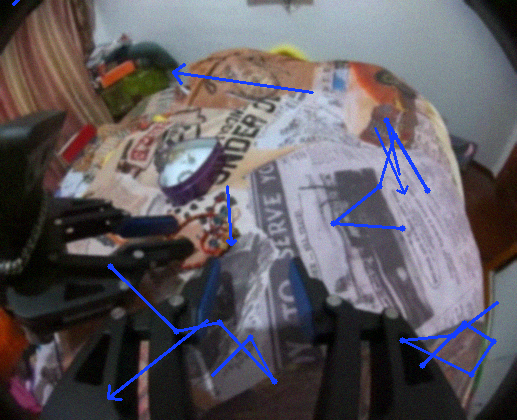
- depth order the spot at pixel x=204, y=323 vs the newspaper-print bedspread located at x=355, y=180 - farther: newspaper-print bedspread located at x=355, y=180
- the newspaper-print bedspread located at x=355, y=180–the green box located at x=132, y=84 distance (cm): 163.7
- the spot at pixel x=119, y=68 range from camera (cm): 89.8
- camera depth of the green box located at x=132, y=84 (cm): 106.8
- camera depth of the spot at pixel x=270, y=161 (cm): 22.6
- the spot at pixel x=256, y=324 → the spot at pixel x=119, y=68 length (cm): 166.1
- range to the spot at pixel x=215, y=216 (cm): 17.2
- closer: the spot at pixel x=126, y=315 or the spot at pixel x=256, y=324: spot at pixel x=126, y=315
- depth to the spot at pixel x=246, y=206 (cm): 17.4
